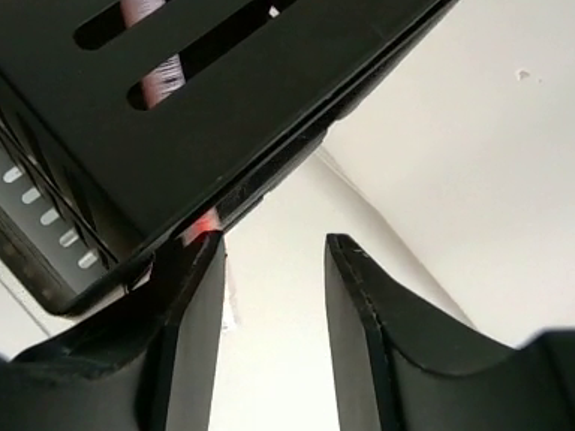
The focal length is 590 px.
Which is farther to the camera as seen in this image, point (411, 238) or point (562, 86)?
point (411, 238)

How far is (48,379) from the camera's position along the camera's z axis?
4.9cm

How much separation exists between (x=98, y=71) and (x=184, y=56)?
0.015 metres

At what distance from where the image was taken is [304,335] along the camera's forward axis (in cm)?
59.1

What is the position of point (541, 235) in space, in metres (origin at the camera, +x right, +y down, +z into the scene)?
(0.186, 0.014, 0.440)

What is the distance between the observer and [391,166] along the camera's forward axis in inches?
21.13

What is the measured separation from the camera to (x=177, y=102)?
9.1 centimetres

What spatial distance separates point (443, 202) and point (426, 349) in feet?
1.487

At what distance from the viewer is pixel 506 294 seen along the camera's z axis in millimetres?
541

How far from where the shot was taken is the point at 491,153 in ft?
1.364

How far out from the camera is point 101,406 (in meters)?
0.063

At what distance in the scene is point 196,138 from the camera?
91 millimetres

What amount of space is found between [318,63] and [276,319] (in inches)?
19.86

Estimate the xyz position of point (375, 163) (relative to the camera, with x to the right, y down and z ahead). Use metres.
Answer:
(0.082, -0.049, 0.557)

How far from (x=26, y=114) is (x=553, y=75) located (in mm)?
308

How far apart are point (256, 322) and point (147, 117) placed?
1.663ft

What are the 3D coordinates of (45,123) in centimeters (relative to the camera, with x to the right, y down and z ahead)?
(-3.6, -1.4, 8.5)

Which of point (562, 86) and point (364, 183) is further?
point (364, 183)

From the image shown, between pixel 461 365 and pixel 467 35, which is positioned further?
pixel 467 35

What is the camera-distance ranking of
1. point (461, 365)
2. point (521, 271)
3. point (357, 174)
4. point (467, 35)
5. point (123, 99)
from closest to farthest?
point (461, 365)
point (123, 99)
point (467, 35)
point (521, 271)
point (357, 174)

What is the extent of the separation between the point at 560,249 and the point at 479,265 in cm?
11.2

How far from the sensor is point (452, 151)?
44.9 cm

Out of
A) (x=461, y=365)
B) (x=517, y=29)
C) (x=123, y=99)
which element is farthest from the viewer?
(x=517, y=29)
